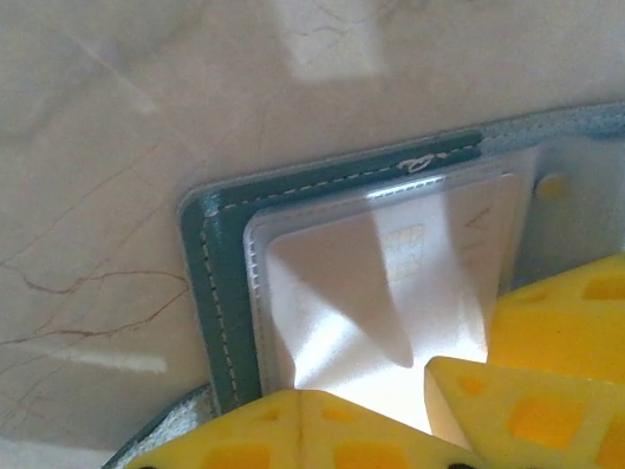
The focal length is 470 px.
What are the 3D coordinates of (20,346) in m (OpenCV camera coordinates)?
(-0.046, 0.018, 0.071)

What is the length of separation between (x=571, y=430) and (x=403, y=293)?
35 millimetres

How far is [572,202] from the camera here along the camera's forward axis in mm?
102

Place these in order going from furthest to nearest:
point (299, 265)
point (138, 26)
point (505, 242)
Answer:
point (505, 242) > point (299, 265) > point (138, 26)

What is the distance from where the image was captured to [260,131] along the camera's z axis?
0.239 ft

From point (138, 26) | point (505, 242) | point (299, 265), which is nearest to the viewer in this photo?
point (138, 26)

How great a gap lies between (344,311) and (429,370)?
21 millimetres

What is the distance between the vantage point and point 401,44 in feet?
0.251

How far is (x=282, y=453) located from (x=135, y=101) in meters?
0.054

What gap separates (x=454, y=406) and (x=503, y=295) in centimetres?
3.9

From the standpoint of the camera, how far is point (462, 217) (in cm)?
9.2

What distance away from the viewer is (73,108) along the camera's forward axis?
61 millimetres

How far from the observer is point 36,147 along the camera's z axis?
60 mm

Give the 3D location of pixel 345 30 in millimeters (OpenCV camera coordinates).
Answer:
(5, -31, 72)

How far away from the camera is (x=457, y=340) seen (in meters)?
0.105

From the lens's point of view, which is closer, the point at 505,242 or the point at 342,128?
the point at 342,128

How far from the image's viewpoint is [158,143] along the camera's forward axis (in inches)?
2.64

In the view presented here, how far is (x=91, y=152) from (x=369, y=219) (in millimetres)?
46

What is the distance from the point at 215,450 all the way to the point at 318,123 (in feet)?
0.176

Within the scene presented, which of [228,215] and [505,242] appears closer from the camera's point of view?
[228,215]

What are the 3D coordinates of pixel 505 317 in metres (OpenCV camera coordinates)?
(0.043, 0.018, 0.104)

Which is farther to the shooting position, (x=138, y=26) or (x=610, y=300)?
(x=610, y=300)

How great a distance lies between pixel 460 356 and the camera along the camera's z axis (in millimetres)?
107
